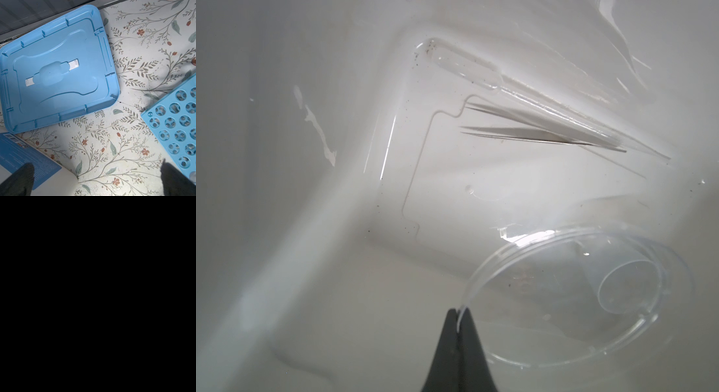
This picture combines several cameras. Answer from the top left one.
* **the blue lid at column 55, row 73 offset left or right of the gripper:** 107 mm to the left
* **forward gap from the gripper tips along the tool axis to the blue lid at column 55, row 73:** 272 mm
